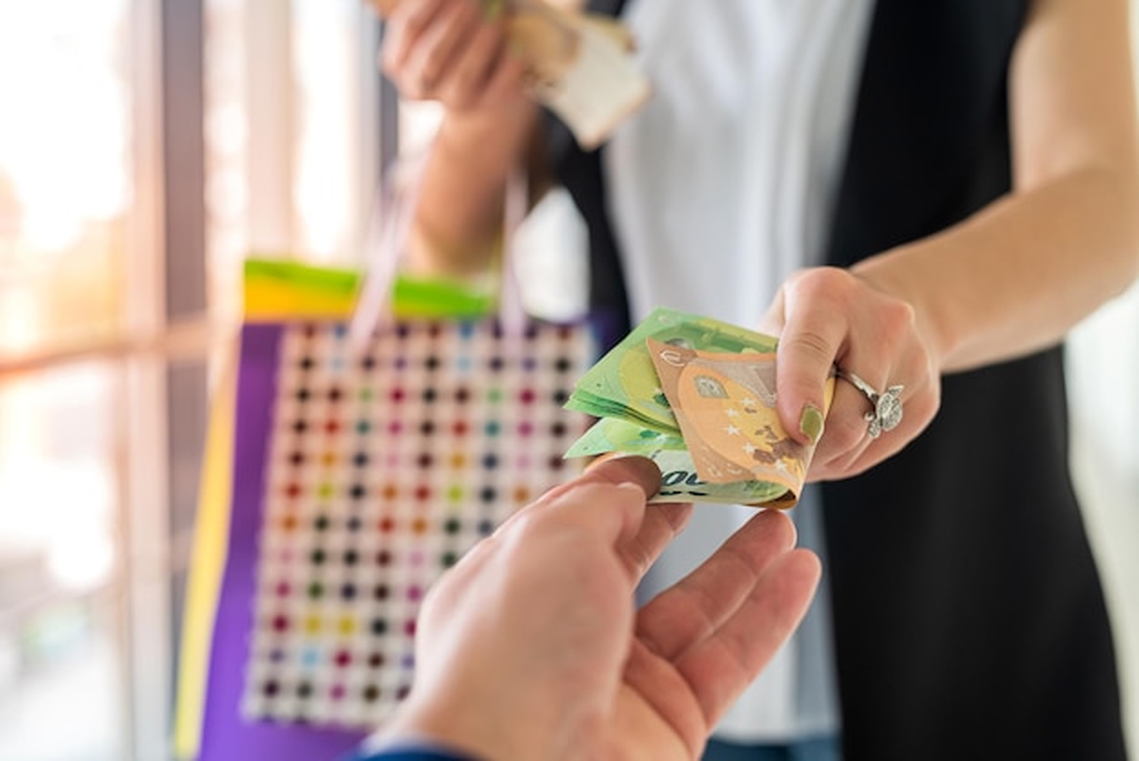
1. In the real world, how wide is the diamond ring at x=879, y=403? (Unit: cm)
The true width of the diamond ring at x=879, y=403 is 1.9 cm.
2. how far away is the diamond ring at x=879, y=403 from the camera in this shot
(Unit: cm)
The diamond ring at x=879, y=403 appears at a camera distance of 63.9 cm.
